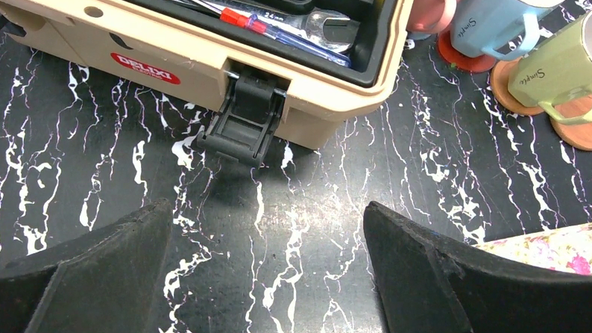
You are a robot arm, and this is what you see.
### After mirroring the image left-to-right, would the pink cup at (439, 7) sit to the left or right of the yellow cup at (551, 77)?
right

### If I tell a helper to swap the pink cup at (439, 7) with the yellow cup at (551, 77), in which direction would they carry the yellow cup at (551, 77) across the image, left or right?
left

